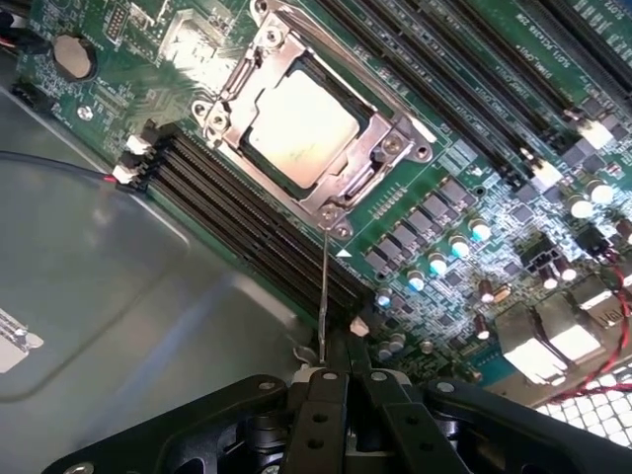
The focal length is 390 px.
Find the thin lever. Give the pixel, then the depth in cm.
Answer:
(325, 286), 21.5 cm

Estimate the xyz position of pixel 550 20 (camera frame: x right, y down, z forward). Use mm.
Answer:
(88, -83, 144)

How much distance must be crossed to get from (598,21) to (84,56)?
0.745ft

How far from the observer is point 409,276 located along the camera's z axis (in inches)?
8.04

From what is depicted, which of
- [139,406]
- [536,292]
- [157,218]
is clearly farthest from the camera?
[157,218]

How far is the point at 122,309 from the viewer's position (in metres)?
0.174

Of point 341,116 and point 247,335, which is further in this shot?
point 247,335

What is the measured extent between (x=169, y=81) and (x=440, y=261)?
0.163 meters

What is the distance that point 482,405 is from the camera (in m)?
0.094

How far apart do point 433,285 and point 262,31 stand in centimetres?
15.0

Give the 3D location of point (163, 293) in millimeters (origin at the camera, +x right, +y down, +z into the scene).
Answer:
(-76, 26, 193)

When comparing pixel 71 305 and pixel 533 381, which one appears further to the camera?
pixel 533 381

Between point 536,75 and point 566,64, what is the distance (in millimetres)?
11

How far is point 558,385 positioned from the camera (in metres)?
0.179

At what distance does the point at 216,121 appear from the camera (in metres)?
0.192

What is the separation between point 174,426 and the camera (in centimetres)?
8.4

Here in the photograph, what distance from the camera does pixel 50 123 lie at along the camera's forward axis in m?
0.216

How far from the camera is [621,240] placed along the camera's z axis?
0.172 meters

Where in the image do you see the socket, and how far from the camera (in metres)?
(392, 148), 0.176 metres
